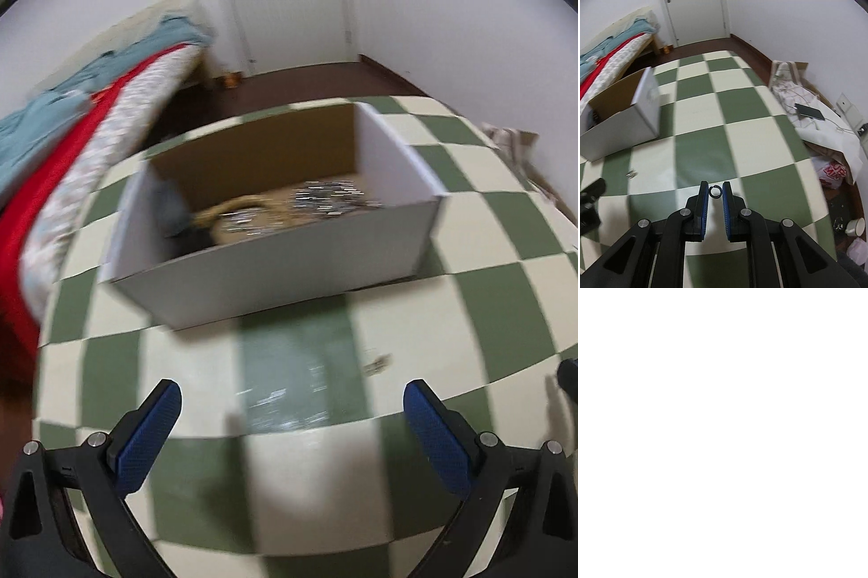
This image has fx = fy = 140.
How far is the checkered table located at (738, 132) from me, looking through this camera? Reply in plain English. Roughly 7.2 inches.
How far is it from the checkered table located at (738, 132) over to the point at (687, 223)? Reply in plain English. Roughly 5.5 inches.
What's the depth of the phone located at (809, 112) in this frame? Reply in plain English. Close to 20.1 inches.
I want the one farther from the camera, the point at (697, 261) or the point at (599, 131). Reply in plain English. The more distant is the point at (599, 131).
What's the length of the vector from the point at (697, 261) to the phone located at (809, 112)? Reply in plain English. Best guess: 25.1 inches.
